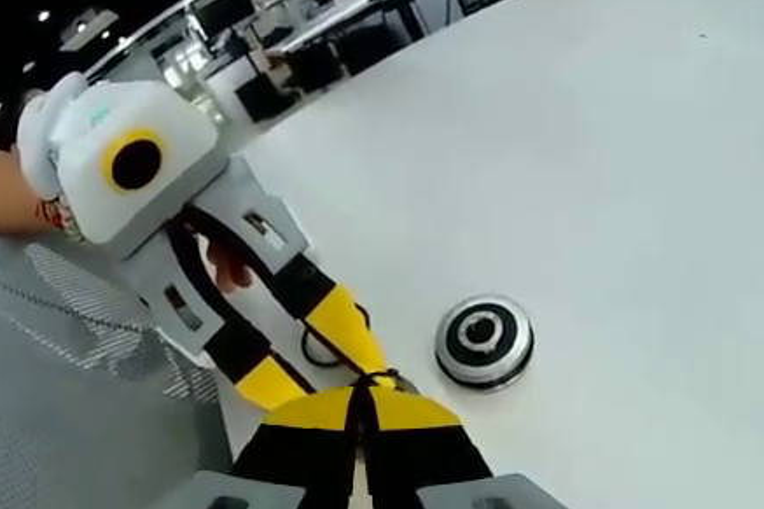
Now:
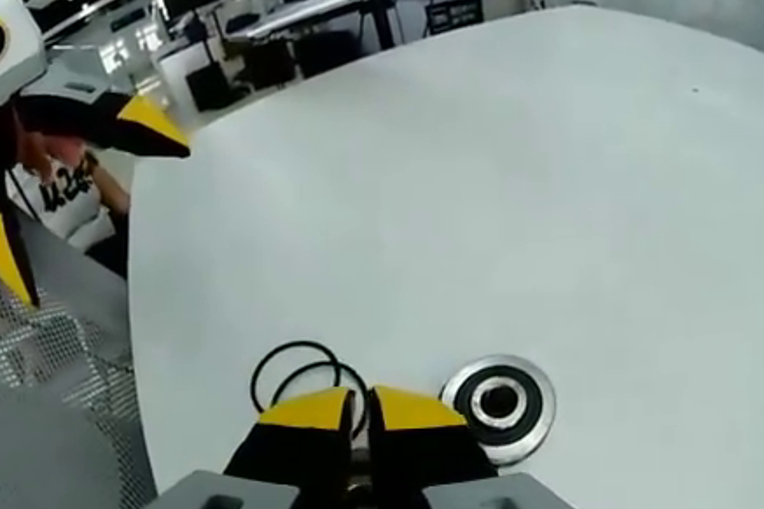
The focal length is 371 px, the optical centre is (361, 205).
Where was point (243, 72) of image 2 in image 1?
[291, 79]
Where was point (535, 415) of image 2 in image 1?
[511, 340]
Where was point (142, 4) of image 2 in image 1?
[178, 28]
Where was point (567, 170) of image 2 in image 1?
[567, 134]
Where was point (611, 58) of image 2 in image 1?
[621, 17]
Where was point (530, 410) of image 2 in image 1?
[507, 336]
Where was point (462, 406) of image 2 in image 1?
[450, 338]
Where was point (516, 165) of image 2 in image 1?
[522, 136]
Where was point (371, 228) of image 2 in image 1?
[397, 207]
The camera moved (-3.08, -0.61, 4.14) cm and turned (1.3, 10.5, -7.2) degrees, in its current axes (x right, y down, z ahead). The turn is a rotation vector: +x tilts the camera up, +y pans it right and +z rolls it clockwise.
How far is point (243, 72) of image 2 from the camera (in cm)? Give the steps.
Same point in image 1: (291, 79)
Lens distortion: too large to triangulate
Depth by eye ≈ 349.6 cm
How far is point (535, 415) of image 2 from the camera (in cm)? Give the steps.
Same point in image 1: (511, 340)
Lens distortion: too large to triangulate
Depth by eye ≈ 9.9 cm
